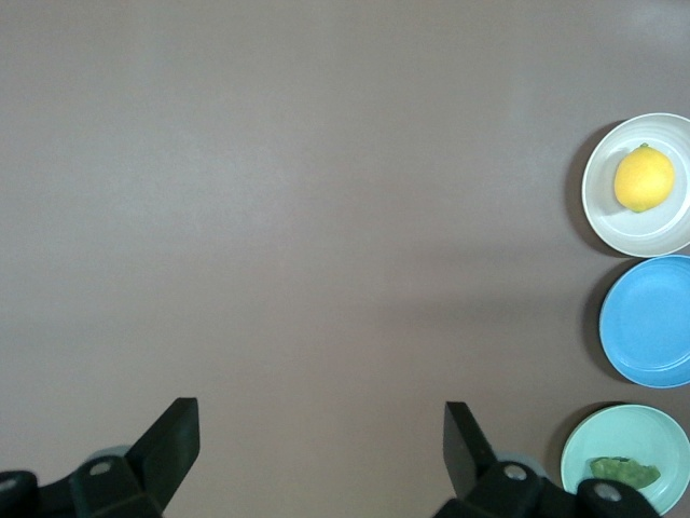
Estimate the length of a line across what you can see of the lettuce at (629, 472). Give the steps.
Actual span ≈ 10.2 cm
Edge pixels: (590, 461), (656, 480)
Span in the image = √((656 − 590)² + (480 − 461)²) = 69 px
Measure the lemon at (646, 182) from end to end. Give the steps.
Actual span ≈ 7.4 cm
Edge pixels: (622, 158), (664, 200)
Span in the image = √((664 − 622)² + (200 − 158)²) = 59 px
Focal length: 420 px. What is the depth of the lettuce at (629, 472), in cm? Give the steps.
Depth = focal length × actual span ÷ span in the image = 420 × 10.2 ÷ 69 = 62.1 cm
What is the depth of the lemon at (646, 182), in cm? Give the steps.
Depth = focal length × actual span ÷ span in the image = 420 × 7.4 ÷ 59 = 52.7 cm
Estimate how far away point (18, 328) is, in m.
0.610
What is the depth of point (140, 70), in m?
0.571
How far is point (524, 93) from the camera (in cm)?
58.2
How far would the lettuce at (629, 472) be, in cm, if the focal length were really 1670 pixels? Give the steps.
Depth = focal length × actual span ÷ span in the image = 1670 × 10.2 ÷ 69 = 246.9 cm
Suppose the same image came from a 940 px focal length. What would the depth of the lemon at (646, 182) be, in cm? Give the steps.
Depth = focal length × actual span ÷ span in the image = 940 × 7.4 ÷ 59 = 117.9 cm
